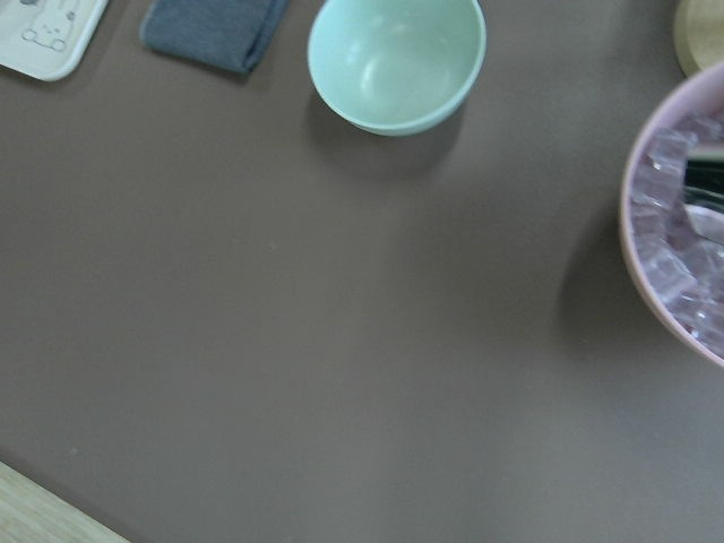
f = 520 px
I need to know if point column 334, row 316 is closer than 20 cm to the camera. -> Nope.
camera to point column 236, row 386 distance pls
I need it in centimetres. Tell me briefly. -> The camera is separated from point column 236, row 386 by 43.5 cm.
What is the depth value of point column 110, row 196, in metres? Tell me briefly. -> The distance from the camera to point column 110, row 196 is 0.489 m.
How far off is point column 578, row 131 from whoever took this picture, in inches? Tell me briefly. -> The z-distance from the camera to point column 578, row 131 is 16.1 in.
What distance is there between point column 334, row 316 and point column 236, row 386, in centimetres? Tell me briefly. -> From point column 334, row 316 to point column 236, row 386 it is 10.1 cm.
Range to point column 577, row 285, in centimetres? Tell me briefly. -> The distance from the camera to point column 577, row 285 is 39.0 cm.
